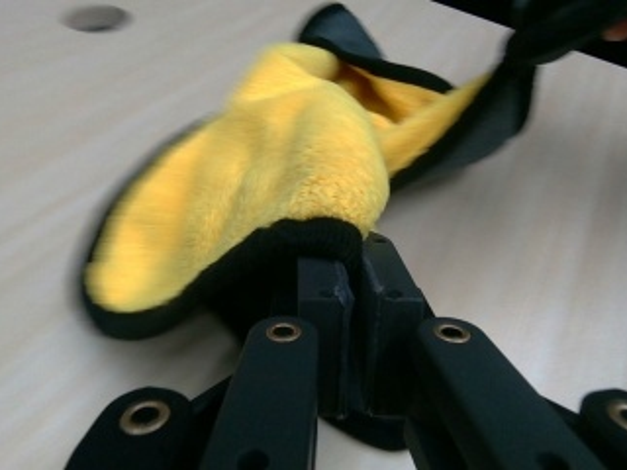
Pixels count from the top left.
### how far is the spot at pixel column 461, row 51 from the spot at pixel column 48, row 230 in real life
about 34.7 centimetres

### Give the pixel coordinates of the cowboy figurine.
I'd need a view that shows the cowboy figurine, and this one doesn't.

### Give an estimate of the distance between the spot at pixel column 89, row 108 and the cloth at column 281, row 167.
about 19.6 centimetres

